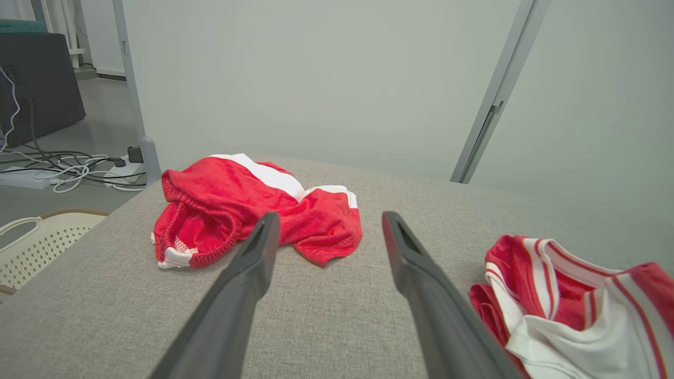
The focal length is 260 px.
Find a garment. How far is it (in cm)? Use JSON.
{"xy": [230, 188], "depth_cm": 27.4}
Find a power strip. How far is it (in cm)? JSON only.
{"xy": [132, 169], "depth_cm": 109.5}
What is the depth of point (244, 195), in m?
0.276
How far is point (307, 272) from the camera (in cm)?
24.5
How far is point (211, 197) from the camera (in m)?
0.256
